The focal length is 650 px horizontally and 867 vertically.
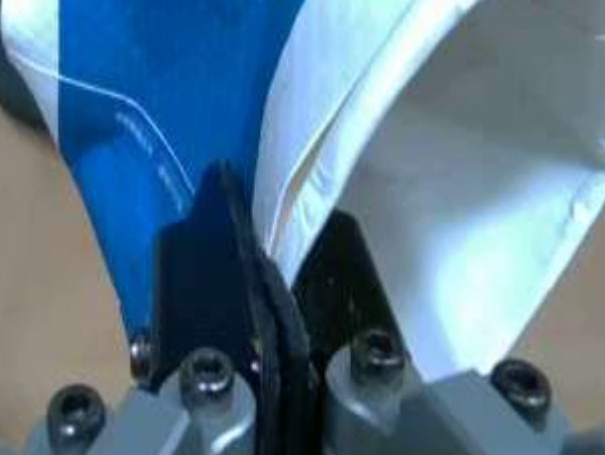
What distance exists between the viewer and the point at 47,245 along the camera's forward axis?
0.573 metres

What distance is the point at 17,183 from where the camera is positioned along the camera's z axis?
62.0 centimetres

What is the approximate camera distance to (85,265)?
1.828 feet

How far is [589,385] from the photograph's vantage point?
487mm

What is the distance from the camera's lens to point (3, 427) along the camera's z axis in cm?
47.5

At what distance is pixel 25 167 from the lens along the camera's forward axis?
0.632m
